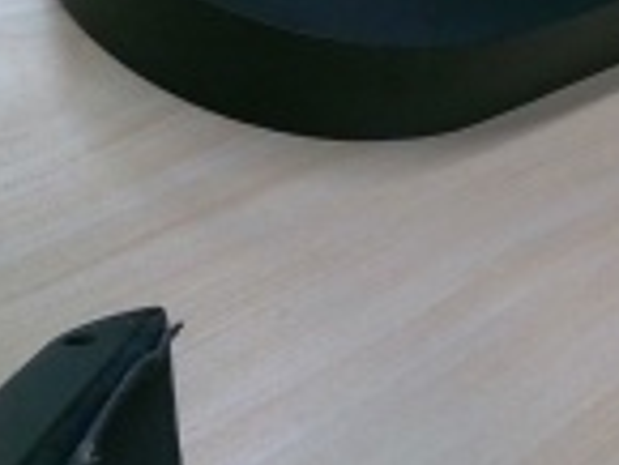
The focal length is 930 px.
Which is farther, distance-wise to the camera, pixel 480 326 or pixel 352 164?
pixel 352 164

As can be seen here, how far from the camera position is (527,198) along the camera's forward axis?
225mm

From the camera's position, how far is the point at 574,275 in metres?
0.211

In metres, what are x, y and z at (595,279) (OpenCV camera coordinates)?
(0.067, 0.011, 0.212)

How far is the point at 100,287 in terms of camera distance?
7.42 inches

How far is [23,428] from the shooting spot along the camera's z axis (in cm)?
7.6

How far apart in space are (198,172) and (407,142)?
0.173ft

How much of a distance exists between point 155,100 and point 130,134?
1.3 centimetres

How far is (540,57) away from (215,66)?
8.1cm

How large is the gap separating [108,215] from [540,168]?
0.106 meters

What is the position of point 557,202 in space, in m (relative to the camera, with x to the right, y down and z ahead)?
(0.062, -0.007, 0.226)

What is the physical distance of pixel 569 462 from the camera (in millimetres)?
178

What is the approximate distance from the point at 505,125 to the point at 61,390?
0.179m

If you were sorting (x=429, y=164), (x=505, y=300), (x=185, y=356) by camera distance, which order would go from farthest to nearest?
(x=429, y=164) > (x=505, y=300) > (x=185, y=356)

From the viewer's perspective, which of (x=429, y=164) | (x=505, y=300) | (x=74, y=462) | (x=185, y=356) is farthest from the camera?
(x=429, y=164)

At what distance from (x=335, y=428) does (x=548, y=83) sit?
120 mm

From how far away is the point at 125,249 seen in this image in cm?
19.5

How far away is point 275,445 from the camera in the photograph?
0.172 metres

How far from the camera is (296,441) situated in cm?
17.3

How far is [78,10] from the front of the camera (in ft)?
0.765

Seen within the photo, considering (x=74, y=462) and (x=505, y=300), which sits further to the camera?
(x=505, y=300)

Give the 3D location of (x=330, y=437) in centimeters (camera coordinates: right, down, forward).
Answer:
(0.4, 3.9, 17.4)

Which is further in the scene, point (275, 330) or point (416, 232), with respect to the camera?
point (416, 232)
